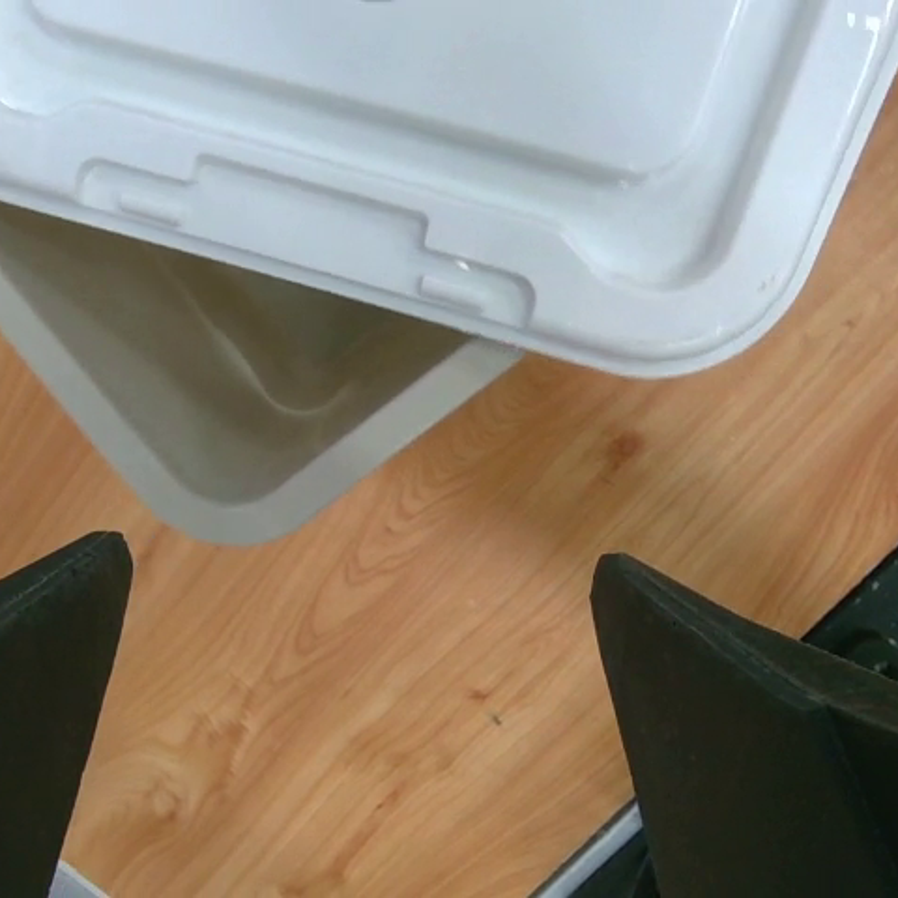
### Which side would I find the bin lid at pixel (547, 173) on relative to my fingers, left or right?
Right.

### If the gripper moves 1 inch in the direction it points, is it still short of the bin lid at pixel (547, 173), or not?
Yes.

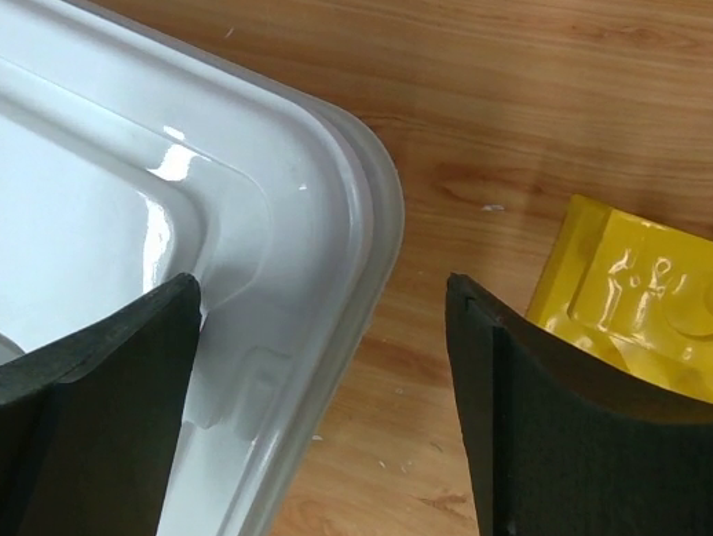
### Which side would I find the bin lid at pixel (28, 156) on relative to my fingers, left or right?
Left.

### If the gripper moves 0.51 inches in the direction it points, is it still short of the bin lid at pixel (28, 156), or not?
Yes.

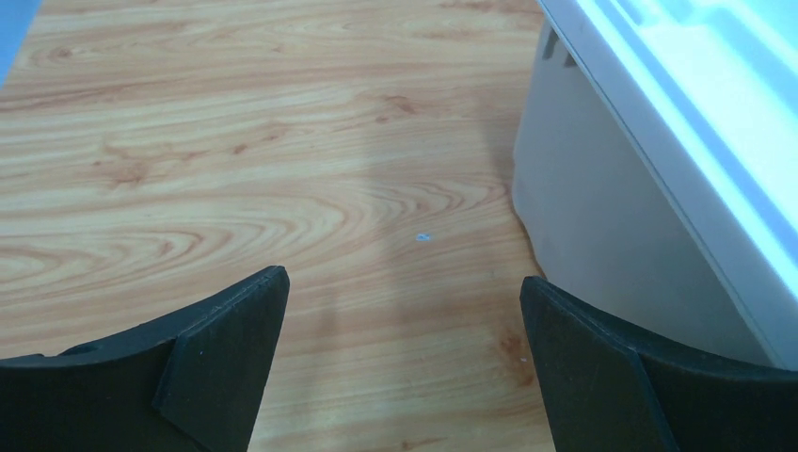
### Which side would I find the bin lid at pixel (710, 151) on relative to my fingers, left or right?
Right.

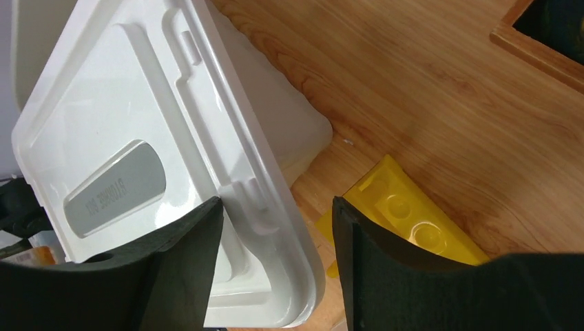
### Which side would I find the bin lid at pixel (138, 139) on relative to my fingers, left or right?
Left.

